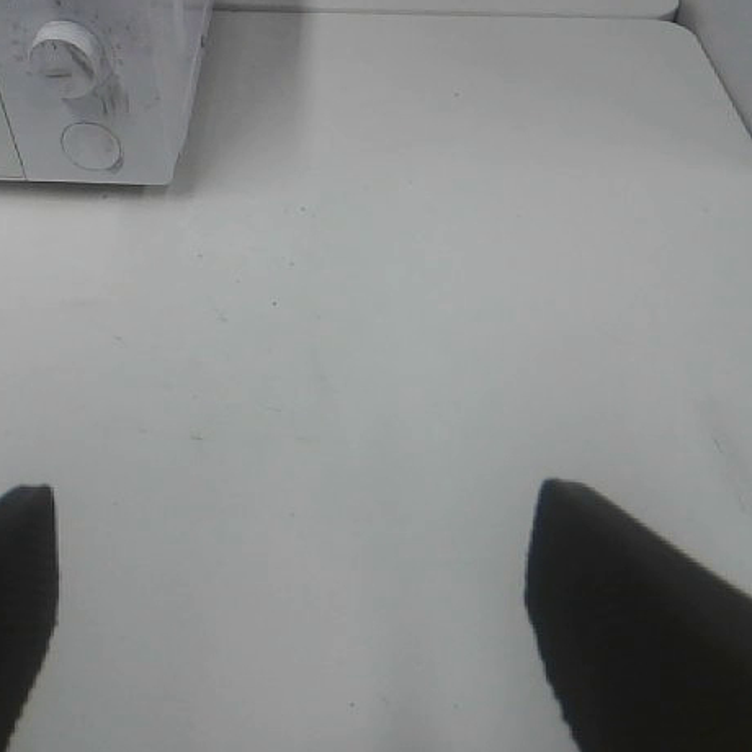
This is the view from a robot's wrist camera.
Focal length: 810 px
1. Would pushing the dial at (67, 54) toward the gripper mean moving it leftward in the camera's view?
no
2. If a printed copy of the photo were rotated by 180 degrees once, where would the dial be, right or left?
right
